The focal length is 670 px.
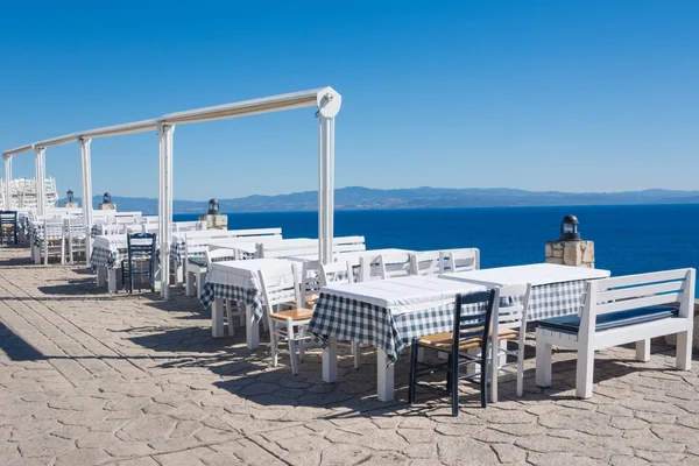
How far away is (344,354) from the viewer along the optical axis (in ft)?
21.0

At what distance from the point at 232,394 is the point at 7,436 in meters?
1.55

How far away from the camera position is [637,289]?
546 cm

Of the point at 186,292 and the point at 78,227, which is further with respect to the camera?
the point at 78,227

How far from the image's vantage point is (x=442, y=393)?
5.16m

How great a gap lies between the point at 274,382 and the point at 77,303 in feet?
16.4

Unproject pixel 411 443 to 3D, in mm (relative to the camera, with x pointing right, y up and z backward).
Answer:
(384, -1294, -4141)

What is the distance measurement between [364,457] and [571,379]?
2422mm

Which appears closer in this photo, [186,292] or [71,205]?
[186,292]

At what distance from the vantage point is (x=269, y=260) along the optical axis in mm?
7410

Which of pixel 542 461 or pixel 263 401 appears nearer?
pixel 542 461

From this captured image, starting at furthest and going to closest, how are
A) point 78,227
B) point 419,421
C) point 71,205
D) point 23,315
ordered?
point 71,205, point 78,227, point 23,315, point 419,421

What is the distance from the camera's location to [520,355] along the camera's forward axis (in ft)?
16.5

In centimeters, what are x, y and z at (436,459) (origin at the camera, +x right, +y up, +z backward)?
(50, -131, -389)

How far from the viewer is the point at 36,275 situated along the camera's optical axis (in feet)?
40.4

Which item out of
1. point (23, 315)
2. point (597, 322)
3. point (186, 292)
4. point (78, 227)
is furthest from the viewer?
point (78, 227)

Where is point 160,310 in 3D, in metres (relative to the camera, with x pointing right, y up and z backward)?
(-2.49, -1.02, -8.86)

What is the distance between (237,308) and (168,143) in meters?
3.32

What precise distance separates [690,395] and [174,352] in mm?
4529

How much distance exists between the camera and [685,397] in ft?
16.6

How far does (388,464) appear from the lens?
3.83 metres

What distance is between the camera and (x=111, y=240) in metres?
10.5

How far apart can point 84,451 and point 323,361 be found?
6.69 ft
